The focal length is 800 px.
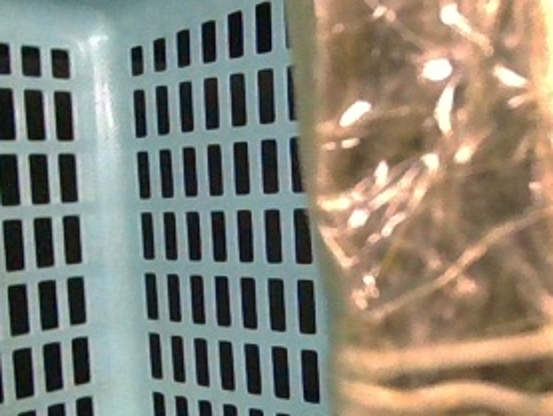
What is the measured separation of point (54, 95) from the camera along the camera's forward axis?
13.51 inches

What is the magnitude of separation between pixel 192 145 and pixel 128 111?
3.8cm

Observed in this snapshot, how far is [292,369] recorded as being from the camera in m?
0.294

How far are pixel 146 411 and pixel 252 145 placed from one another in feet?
0.441

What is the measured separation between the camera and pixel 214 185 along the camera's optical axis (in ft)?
1.029

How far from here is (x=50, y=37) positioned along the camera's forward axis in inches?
13.35

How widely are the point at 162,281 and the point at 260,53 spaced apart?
110 mm

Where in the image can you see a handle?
[466, 253]

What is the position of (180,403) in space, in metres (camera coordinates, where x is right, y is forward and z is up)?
(-0.040, 0.337, -0.082)

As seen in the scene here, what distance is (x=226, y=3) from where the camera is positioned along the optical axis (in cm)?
29.6

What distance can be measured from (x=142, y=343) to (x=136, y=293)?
0.022 meters

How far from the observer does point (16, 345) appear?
33.5cm

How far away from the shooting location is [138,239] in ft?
1.139

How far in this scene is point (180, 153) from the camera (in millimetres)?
324

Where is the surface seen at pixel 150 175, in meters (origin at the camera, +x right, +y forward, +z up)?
(-0.050, 0.325, 0.013)
